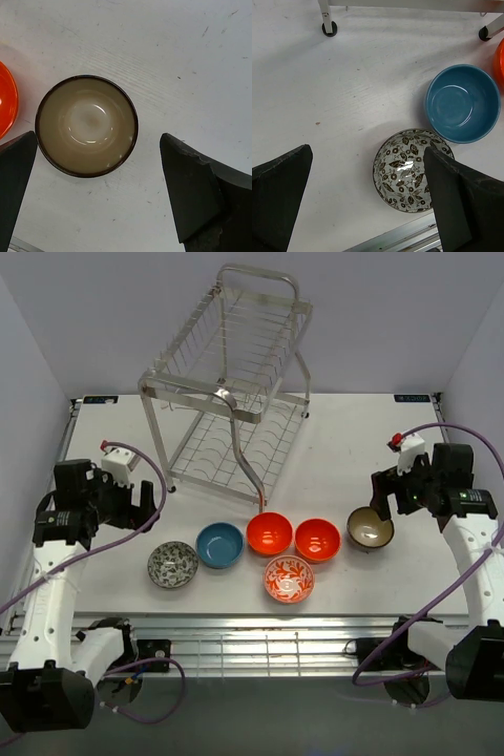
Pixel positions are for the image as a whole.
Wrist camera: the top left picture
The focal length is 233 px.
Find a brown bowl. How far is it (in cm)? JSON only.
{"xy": [86, 125], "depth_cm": 30.2}
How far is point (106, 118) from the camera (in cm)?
29.9
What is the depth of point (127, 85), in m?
0.308
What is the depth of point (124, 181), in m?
0.317
